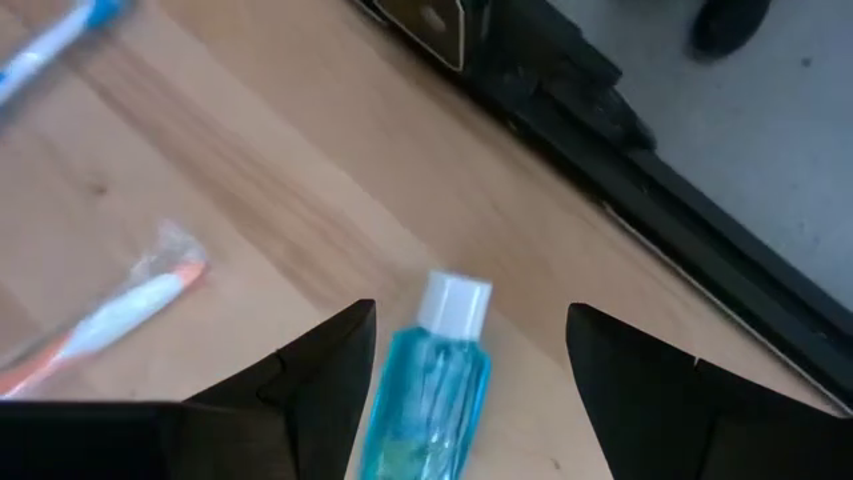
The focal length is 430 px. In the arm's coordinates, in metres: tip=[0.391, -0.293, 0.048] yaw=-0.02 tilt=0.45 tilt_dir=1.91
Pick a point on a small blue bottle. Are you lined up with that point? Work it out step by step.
Small blue bottle: at (429, 380)
Spot straight below the gripper: (478, 310)
Offset right in the picture ≈ -0.016 m
Offset up in the picture ≈ -0.023 m
Picture right, in the arm's axes = (cos(yaw), sin(yaw)) = (cos(-0.02), sin(-0.02)) = (1.000, -0.020)
Picture up, in the arm's axes = (-sin(yaw), cos(yaw)) = (0.020, 1.000)
Move = offset right × picture right + offset up × picture up = -0.016 × (1.000, -0.020) + (-0.023) × (0.020, 1.000) = (-0.016, -0.023) m
Goal = tip + move = (0.391, -0.293) + (-0.016, -0.023) = (0.375, -0.316) m
Length of the move = √((-0.016)² + (-0.023)²) = 0.028 m
Lined up (within 0.02 m)? 0.028 ≥ 0.02, so no
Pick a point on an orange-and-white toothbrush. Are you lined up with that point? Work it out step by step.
Orange-and-white toothbrush: at (108, 320)
Spot straight below the gripper: (478, 310)
Offset right in the picture ≈ -0.148 m
Offset up in the picture ≈ -0.007 m
Picture right, in the arm's axes = (cos(yaw), sin(yaw)) = (cos(-0.02), sin(-0.02)) = (1.000, -0.020)
Picture up, in the arm's axes = (-sin(yaw), cos(yaw)) = (0.020, 1.000)
Move = offset right × picture right + offset up × picture up = -0.148 × (1.000, -0.020) + (-0.007) × (0.020, 1.000) = (-0.148, -0.004) m
Goal = tip + move = (0.391, -0.293) + (-0.148, -0.004) = (0.243, -0.297) m
Length of the move = √((-0.148)² + (-0.004)²) = 0.148 m
Lined up (within 0.02 m)? 0.148 ≥ 0.02, so no
